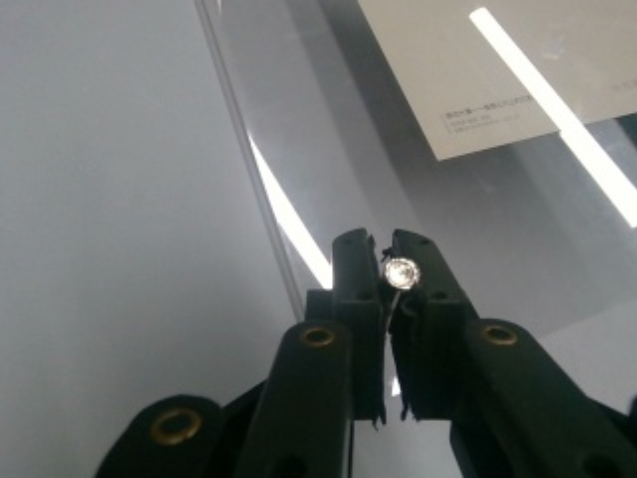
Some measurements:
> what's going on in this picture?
a black two-fingered gripper is holding a small shiny round-headed piece above a pale surface with a clear sheet and a beige paper with some printing on it.
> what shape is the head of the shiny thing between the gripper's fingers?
it's round.
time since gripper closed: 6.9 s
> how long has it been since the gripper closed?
it's been 6.9 seconds since the gripper closed.
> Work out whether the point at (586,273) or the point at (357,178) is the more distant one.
The point at (586,273).
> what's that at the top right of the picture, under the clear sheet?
it looks like a beige piece of paper or card with small printed text.
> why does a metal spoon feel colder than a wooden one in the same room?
metal conducts heat away from your hand faster than wood does.
